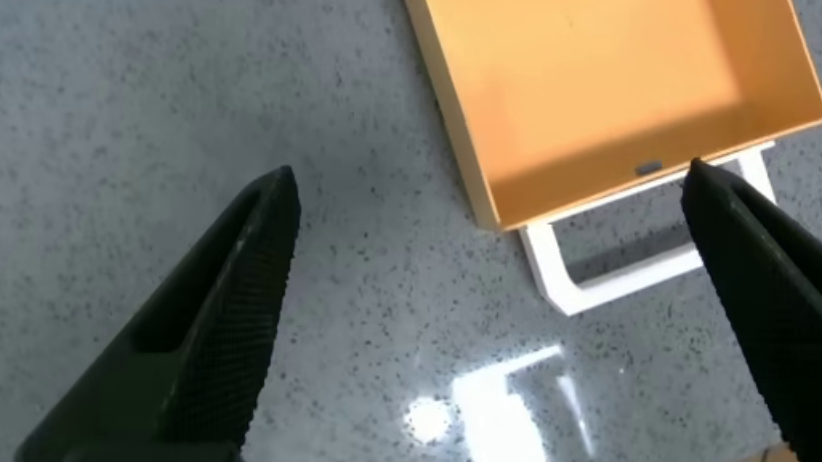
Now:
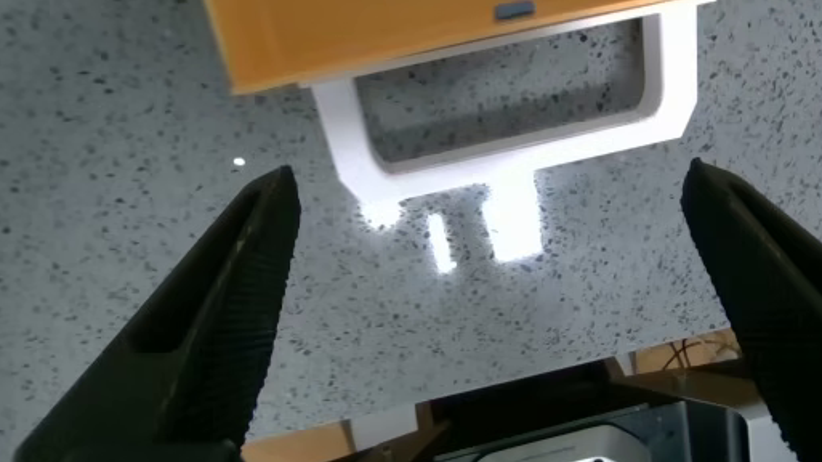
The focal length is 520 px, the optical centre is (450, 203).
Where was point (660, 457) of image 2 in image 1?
out of view
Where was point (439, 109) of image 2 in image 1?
[594, 247]
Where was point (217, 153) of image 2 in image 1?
[440, 296]
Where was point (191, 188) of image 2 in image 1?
[421, 326]
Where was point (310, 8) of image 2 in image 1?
[502, 188]
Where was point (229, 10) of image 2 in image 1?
[482, 187]
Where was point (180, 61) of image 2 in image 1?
[416, 233]
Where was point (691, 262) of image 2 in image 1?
hidden
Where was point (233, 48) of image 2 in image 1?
[494, 206]
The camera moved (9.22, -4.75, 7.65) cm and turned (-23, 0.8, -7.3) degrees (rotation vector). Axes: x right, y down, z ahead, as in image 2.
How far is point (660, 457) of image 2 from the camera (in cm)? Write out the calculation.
Same point in image 1: out of view, so can't triangulate
Depth by eye ≈ 37.0 cm
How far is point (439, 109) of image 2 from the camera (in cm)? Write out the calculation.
Same point in image 1: (594, 247)
Lens distortion: small
With the camera's turn undone = (594, 247) rotated by (23, -0.8, 7.3) degrees = (599, 52)
Shift in x = 599 - 439 = 160 px
Pixels from centre = 599 - 450 = 149 px
Depth = (focal length · move right - pixels from centre · move ahead) / shift = (520 · 9.22 - 149 · 7.65) / 160 = (4794.4 - 1139.85) / 160 = 3654.55 / 160 = 22.8 cm
